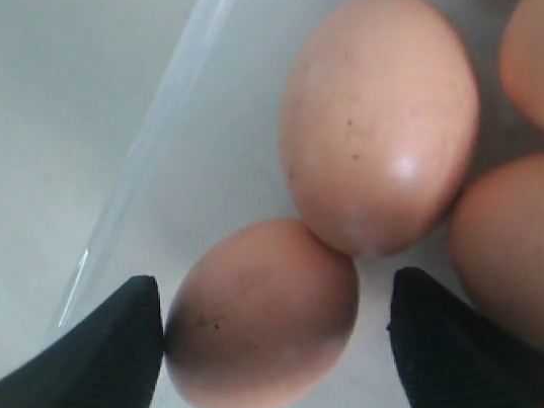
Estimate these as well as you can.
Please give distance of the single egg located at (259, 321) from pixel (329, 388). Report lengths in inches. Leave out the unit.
2.6
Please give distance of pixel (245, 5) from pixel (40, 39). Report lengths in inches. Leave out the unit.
4.0
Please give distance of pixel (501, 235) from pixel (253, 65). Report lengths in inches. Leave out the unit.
3.9
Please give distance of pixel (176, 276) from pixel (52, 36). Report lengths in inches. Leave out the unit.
4.5
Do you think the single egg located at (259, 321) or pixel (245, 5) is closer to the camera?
single egg located at (259, 321)
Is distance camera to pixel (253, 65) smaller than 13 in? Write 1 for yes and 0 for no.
1
